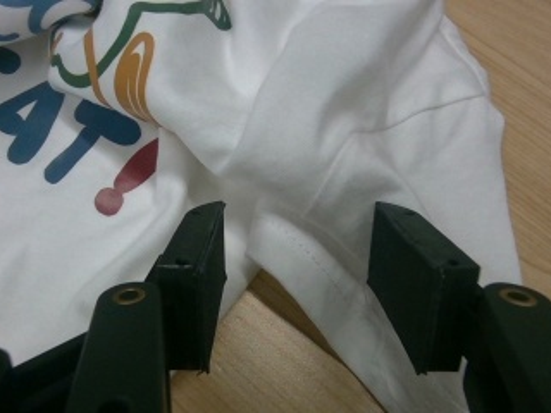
real distance point (434, 210) to point (193, 167) (millimeters) = 75
point (40, 264) or point (350, 233) farther away = point (40, 264)
estimated depth of point (193, 167) (millimeters) = 113
